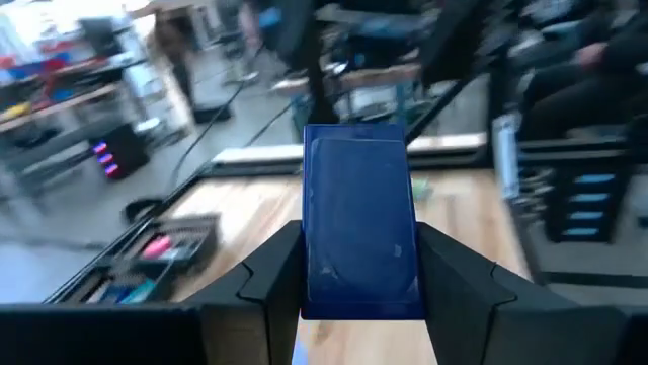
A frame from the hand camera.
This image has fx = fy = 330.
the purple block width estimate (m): 0.034
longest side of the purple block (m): 0.061
